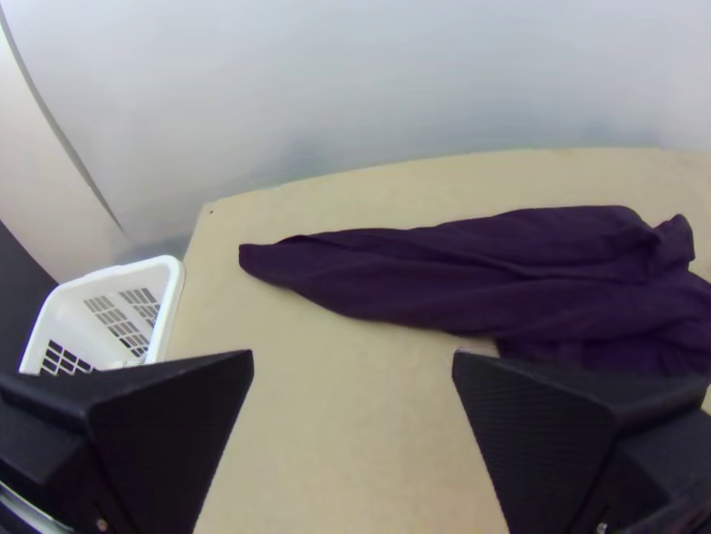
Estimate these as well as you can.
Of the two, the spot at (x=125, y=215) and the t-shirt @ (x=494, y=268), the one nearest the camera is the t-shirt @ (x=494, y=268).
